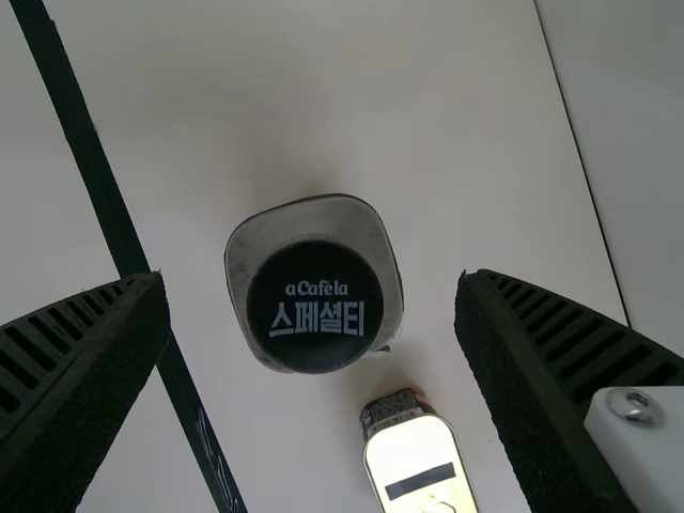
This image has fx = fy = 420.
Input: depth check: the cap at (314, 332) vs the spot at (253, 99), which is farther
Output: spot at (253, 99)
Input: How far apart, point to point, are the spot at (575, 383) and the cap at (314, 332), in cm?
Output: 6.8
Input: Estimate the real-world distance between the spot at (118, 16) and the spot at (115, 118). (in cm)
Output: 6.3
